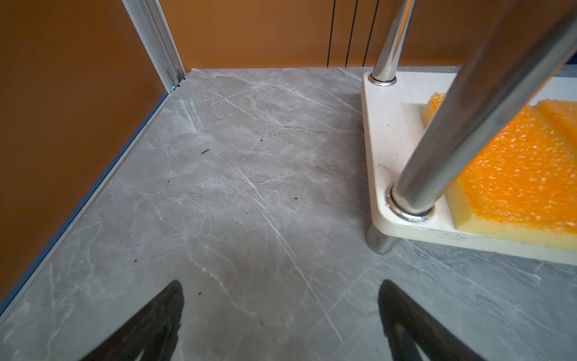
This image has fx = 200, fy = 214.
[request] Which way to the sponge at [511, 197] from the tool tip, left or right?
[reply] right
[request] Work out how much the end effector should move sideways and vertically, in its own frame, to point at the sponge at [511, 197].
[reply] right 131 mm, then up 27 mm
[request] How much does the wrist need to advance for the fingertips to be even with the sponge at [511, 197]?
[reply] 34 mm
